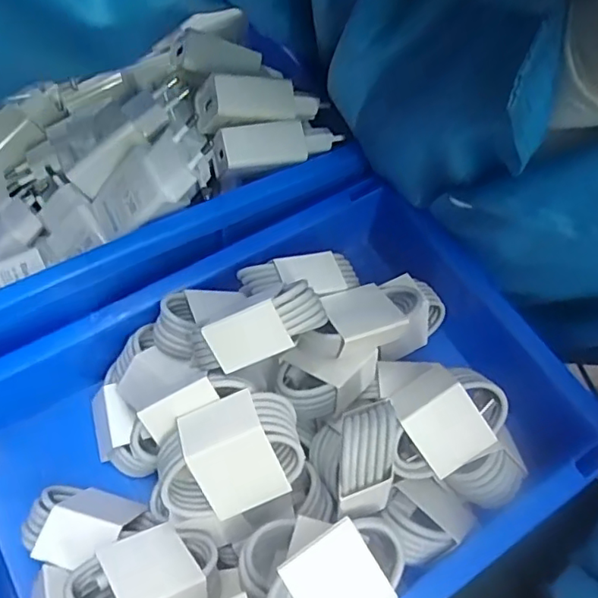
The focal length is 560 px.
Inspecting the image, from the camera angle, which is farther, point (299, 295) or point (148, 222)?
point (148, 222)

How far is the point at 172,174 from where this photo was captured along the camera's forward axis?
0.29 meters

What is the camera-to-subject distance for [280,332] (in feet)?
0.81

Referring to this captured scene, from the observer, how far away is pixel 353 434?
243 millimetres

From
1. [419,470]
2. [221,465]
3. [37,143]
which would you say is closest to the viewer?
[221,465]

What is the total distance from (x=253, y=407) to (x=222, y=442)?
21 mm

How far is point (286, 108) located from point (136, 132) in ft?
0.27

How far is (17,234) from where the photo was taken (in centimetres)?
34.1

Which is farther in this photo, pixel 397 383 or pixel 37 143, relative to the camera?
pixel 37 143

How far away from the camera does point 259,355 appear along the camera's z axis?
0.816 ft

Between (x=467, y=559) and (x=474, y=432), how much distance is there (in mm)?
59

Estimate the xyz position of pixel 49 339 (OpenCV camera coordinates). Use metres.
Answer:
(-0.129, 0.021, 0.288)

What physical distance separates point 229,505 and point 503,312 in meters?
0.19

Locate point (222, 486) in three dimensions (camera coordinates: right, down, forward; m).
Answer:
(-0.034, 0.082, 0.245)

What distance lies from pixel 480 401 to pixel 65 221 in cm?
24.6

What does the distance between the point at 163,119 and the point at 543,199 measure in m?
0.20

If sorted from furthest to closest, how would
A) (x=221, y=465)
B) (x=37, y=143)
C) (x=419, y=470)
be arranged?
1. (x=37, y=143)
2. (x=419, y=470)
3. (x=221, y=465)

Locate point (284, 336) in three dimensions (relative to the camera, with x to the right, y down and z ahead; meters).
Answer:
(-0.007, 0.017, 0.247)

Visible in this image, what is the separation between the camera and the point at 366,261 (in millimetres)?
395

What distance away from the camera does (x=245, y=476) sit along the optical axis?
0.810ft

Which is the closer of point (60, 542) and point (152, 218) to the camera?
point (60, 542)

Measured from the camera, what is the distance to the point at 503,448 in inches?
10.98

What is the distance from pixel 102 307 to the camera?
0.982ft
